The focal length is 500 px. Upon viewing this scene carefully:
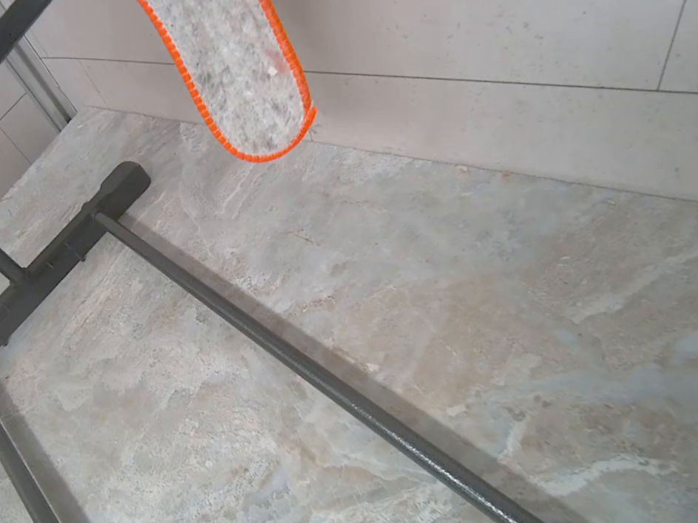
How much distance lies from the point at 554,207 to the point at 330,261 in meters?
0.15

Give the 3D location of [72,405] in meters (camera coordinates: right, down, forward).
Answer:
(-0.224, 0.110, 0.361)

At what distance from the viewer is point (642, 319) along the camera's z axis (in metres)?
0.33

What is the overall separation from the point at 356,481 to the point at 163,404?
151mm

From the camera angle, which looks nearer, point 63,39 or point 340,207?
point 340,207

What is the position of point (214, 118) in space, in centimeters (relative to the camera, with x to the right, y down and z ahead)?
(-8.3, -8.1, 29.5)

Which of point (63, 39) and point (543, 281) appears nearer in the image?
point (543, 281)

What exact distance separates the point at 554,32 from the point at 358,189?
16.9 cm

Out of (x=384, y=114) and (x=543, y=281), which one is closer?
(x=543, y=281)

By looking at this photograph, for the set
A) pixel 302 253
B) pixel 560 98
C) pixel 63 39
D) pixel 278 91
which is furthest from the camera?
pixel 63 39

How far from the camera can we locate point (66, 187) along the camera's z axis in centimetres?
53.1

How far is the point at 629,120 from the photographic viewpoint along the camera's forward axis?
1.075 ft

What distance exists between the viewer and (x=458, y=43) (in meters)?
0.33

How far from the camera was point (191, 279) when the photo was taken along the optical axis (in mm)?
389

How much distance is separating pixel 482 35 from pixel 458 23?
0.051 feet

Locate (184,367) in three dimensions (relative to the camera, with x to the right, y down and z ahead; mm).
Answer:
(-128, 77, 361)

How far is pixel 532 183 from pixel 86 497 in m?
0.38

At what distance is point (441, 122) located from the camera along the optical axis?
39.0 cm

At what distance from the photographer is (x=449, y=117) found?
38.2cm

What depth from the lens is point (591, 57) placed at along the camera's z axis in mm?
307

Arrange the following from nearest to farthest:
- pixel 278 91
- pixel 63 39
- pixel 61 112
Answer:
1. pixel 278 91
2. pixel 63 39
3. pixel 61 112

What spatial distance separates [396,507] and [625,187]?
236mm

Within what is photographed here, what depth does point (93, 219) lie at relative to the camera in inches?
17.94
